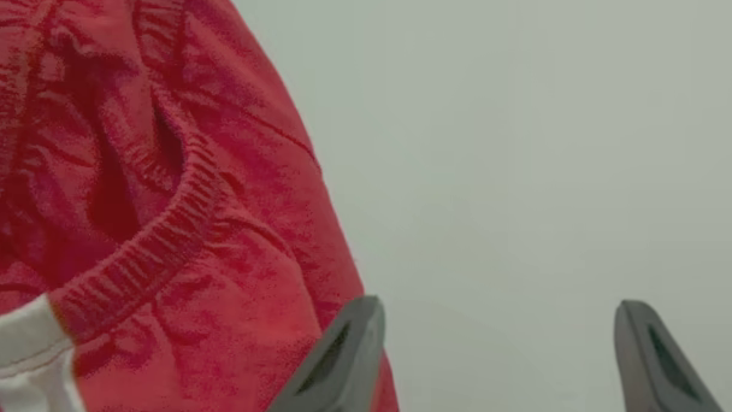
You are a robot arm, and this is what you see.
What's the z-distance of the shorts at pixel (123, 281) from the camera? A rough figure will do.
about 16 cm
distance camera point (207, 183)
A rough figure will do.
about 18 cm
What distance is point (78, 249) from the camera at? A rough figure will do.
about 17 cm
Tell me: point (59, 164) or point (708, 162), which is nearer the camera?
point (59, 164)
